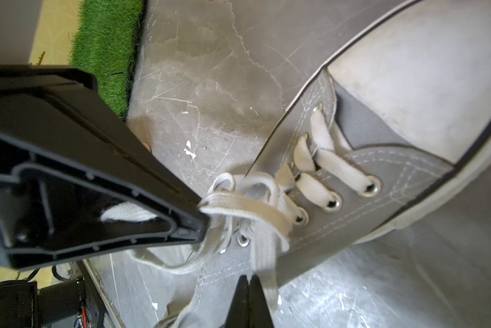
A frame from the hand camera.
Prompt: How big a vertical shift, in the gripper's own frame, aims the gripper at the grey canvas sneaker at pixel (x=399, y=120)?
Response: up: 2.8in

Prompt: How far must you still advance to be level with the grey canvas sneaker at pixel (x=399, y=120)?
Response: 0.7in

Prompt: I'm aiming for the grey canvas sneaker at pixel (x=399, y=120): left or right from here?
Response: right

